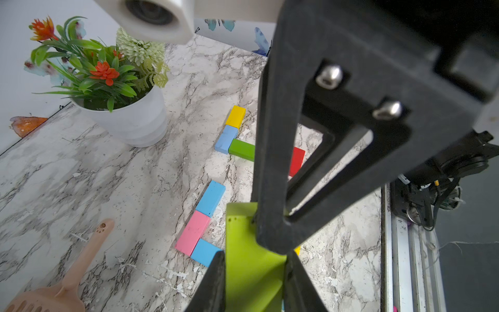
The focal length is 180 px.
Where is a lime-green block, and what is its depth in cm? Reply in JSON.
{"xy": [253, 265], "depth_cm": 8.0}
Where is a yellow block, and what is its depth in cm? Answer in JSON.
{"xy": [234, 120], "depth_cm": 40.1}
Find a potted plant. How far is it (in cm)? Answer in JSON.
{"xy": [111, 79], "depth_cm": 24.4}
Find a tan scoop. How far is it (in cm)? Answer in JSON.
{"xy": [58, 298], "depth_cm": 23.1}
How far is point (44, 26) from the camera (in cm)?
20.5
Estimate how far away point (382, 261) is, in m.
0.30
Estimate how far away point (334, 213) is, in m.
0.06
